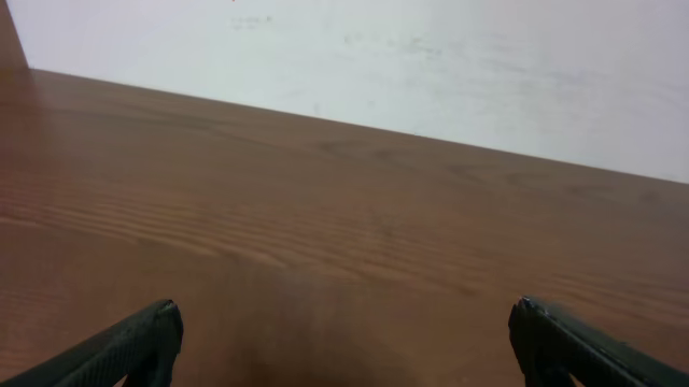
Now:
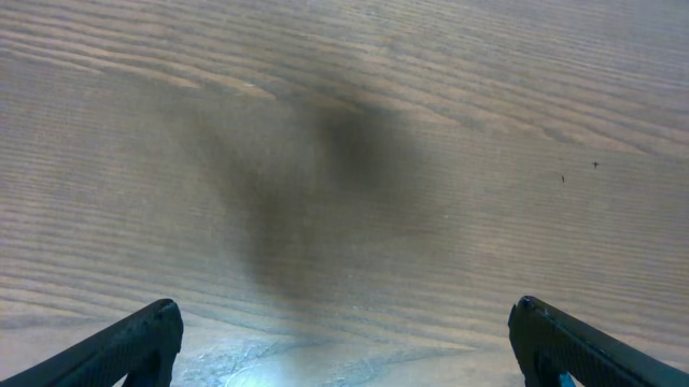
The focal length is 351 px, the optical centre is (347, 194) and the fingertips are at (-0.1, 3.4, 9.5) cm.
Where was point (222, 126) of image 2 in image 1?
[235, 285]
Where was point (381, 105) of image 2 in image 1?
[383, 275]
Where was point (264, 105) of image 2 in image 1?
[275, 271]
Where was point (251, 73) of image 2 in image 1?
[266, 247]
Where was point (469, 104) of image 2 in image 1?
[463, 276]
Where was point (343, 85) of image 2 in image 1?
[348, 258]
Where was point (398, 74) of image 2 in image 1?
[395, 253]
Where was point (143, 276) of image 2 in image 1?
out of view
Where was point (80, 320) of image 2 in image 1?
out of view
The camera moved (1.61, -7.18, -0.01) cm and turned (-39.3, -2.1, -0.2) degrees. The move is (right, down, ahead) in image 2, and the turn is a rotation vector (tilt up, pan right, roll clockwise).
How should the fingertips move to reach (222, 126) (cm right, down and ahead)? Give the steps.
Match in image 1: (235, 285)
Lens distortion: small
Corrected for the turn = (235, 285) rotated by (39.3, 2.1, 0.2) degrees = (243, 32)
Parallax in y = 32 − 126 = -94 px
Pixels from centre = 32 − 194 = -162 px
Depth = (focal length × move down − pixels from centre × move ahead) / parallax = (351 × (-7.18) − (-162) × (-0.01)) / (-94) = (-2520.18 − 1.62) / (-94) = -2521.8 / (-94) = 26.8 cm
Right of the camera = (x − centre x) × depth / focal length = (222 − 347) × 26.8 / 351 = -9.5 cm
Down from the camera = (y − centre y) × depth / focal length = (126 − 194) × 26.8 / 351 = -5.2 cm
Offset = (right, down, depth) − fingertips = (-9.5, -5.2, 26.8) − (-0.1, 3.4, 9.5) = (-9.4, -8.6, 17.3) cm
Would the fingertips close on that exact spot? no
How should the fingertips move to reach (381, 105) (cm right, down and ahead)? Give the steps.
Match in image 1: (383, 275)
Lens distortion: small
Corrected for the turn = (383, 275) rotated by (39.3, 2.1, 0.2) degrees = (400, 20)
Parallax in y = 20 − 105 = -85 px
Pixels from centre = 20 − 194 = -174 px
Depth = (focal length × move down − pixels from centre × move ahead) / parallax = (351 × (-7.18) − (-174) × (-0.01)) / (-85) = (-2520.18 − 1.74) / (-85) = -2521.92 / (-85) = 29.7 cm
Right of the camera = (x − centre x) × depth / focal length = (381 − 347) × 29.7 / 351 = 2.9 cm
Down from the camera = (y − centre y) × depth / focal length = (105 − 194) × 29.7 / 351 = -7.5 cm
Offset = (right, down, depth) − fingertips = (2.9, -7.5, 29.7) − (-0.1, 3.4, 9.5) = (3.0, -10.9, 20.2) cm
Would the fingertips close on that exact spot? no
